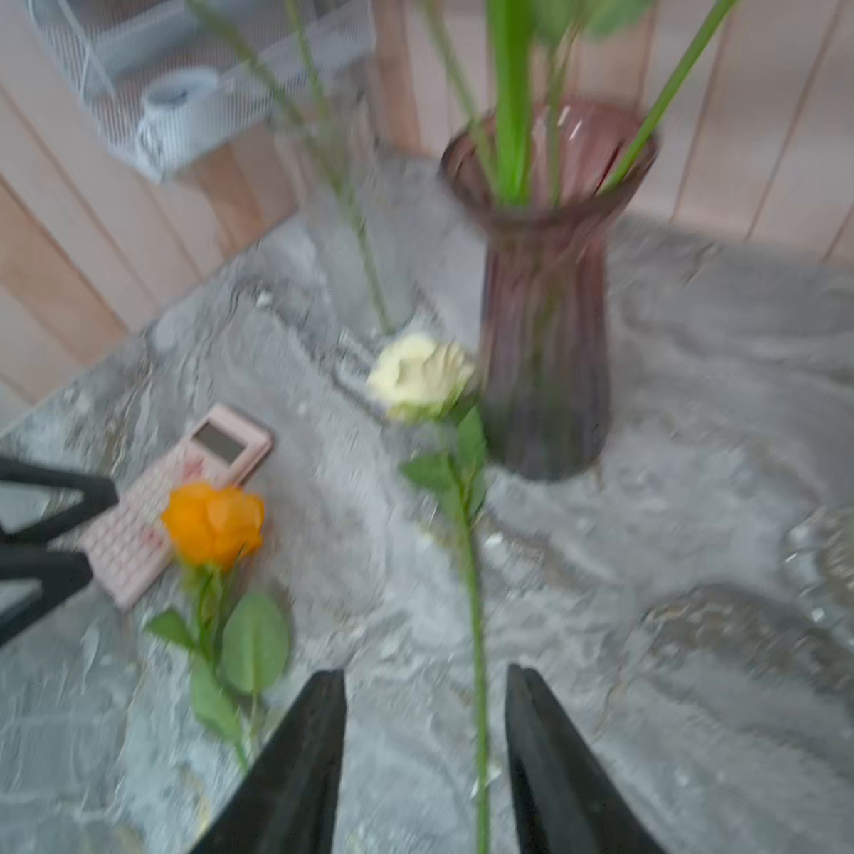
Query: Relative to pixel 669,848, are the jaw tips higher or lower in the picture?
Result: higher
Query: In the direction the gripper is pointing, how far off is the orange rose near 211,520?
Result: roughly 21.4 cm
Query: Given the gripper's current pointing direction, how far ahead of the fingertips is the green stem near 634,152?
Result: roughly 17.7 cm
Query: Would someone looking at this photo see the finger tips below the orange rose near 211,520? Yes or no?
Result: yes
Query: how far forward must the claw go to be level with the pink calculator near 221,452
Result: roughly 31.6 cm
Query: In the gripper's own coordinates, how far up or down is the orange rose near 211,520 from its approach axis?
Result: down: 12.6 cm
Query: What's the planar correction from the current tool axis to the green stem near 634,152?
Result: right: 8.9 cm / up: 9.3 cm
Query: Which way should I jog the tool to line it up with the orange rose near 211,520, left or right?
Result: left
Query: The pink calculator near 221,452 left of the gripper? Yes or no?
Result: yes
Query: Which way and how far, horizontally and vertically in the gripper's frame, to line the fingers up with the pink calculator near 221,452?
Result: left: 19.3 cm / down: 13.1 cm
